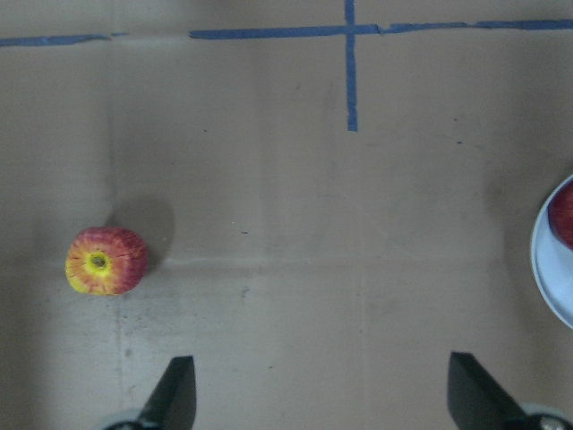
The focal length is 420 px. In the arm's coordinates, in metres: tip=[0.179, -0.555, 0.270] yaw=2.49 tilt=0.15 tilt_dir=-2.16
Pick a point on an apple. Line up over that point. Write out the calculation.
Apple: pixel (106, 262)
Spot straight below the gripper: (305, 285)
Offset right in the image ≈ -0.180 m
Offset up in the image ≈ 0.031 m
Image right, in the arm's axes = (cos(yaw), sin(yaw)) = (cos(2.49), sin(2.49)) = (-0.795, 0.606)
Image up, in the arm's axes = (-sin(yaw), cos(yaw)) = (-0.606, -0.795)
Move = offset right × image right + offset up × image up = -0.180 × (-0.795, 0.606) + 0.031 × (-0.606, -0.795) = (0.124, -0.134) m
Target = tip + move = (0.179, -0.555) + (0.124, -0.134) = (0.303, -0.689) m
Distance to move = √(0.124² + (-0.134)²) = 0.183 m
Lined up to begin with (within 0.02 m)? 0.183 ≥ 0.02, so no
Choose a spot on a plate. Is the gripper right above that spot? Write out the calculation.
Plate: pixel (551, 257)
Spot straight below the gripper: (305, 285)
Offset right in the image ≈ 0.244 m
Offset up in the image ≈ 0.024 m
Image right, in the arm's axes = (cos(yaw), sin(yaw)) = (cos(2.49), sin(2.49)) = (-0.795, 0.606)
Image up, in the arm's axes = (-sin(yaw), cos(yaw)) = (-0.606, -0.795)
Move = offset right × image right + offset up × image up = 0.244 × (-0.795, 0.606) + 0.024 × (-0.606, -0.795) = (-0.209, 0.129) m
Target = tip + move = (0.179, -0.555) + (-0.209, 0.129) = (-0.030, -0.426) m
Distance to move = √((-0.209)² + 0.129²) = 0.246 m
Lined up (within 0.02 m)? 0.246 ≥ 0.02, so no
